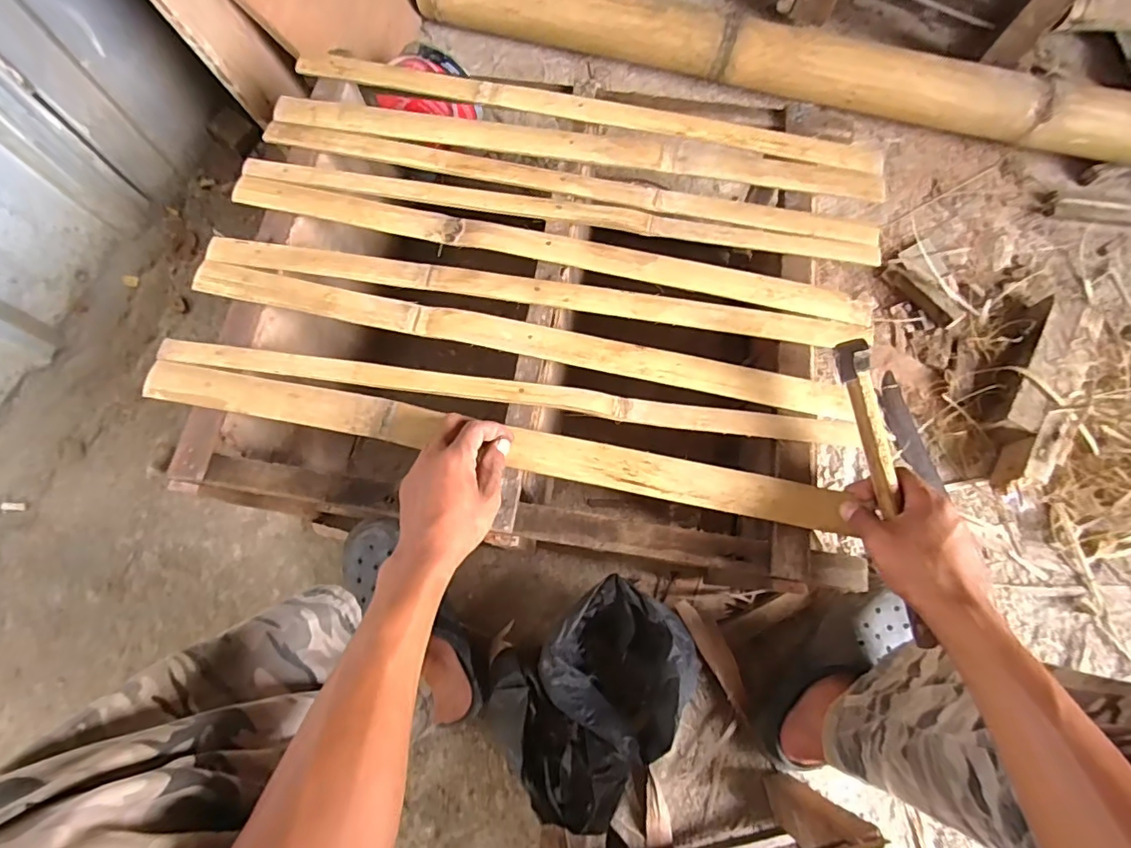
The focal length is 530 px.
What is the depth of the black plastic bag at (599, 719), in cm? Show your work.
Edge pixels: (678, 617), (532, 806)
Actual size ≈ 28.6 cm
Size in the image = √((678 - 532)² + (806 - 617)²) = 239 px
Depth = focal length × actual size / size in the image = 530 × 28.6 / 239 = 63.4 cm
